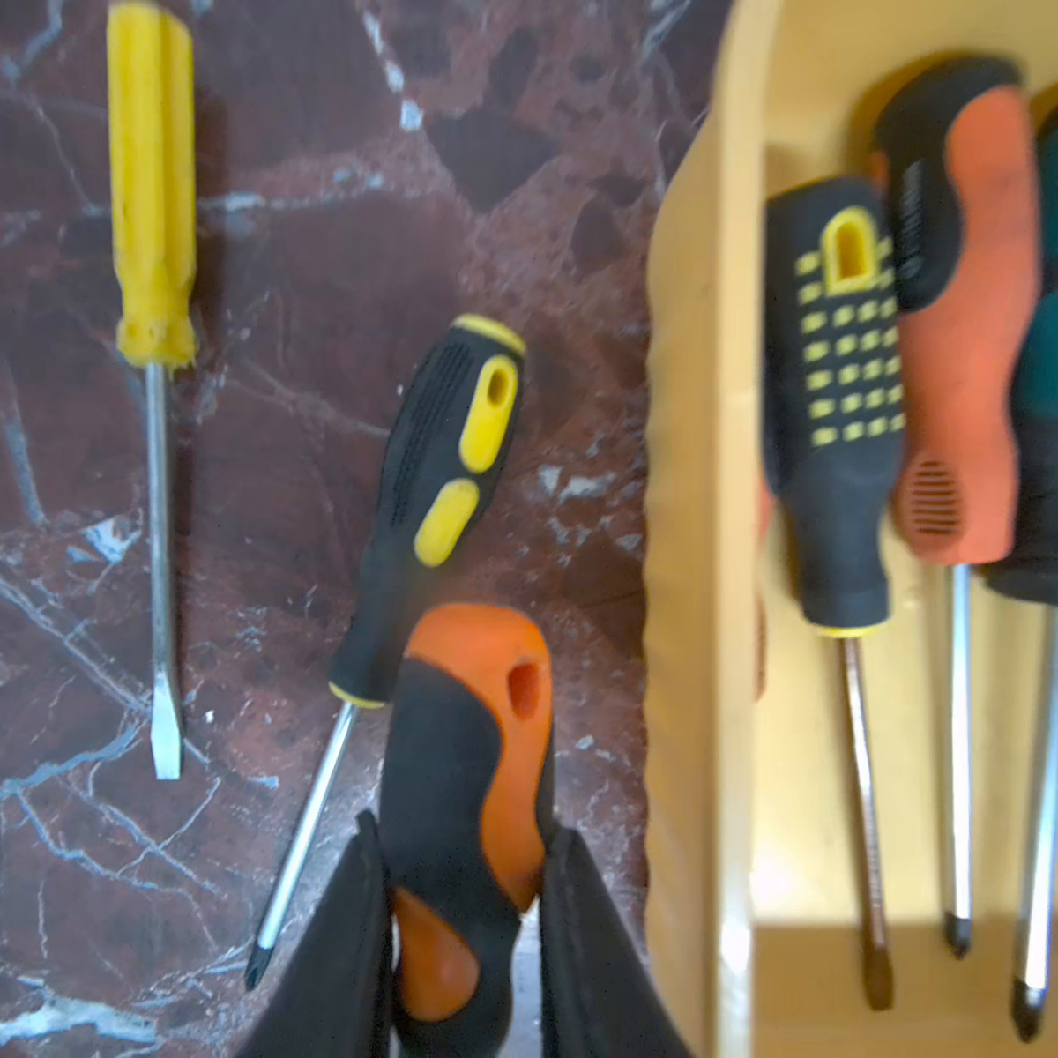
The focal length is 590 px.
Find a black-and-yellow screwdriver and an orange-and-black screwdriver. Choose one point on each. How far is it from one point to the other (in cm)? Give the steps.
Black-and-yellow screwdriver: at (447, 446), depth ≈ 12.4 cm
Orange-and-black screwdriver: at (465, 780), depth ≈ 7.7 cm
Offset in the image plane ≈ 4.6 cm
Depth offset = 12.4 - 7.7 = 4.7 cm
Total distance = √(offset in the image plane² + depth offset²) = √(4.6² + 4.7²) = 6.6 cm
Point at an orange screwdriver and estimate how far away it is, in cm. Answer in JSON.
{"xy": [953, 130], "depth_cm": 12.2}
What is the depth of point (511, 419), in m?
0.131
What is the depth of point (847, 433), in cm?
12.4
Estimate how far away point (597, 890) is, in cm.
7.8
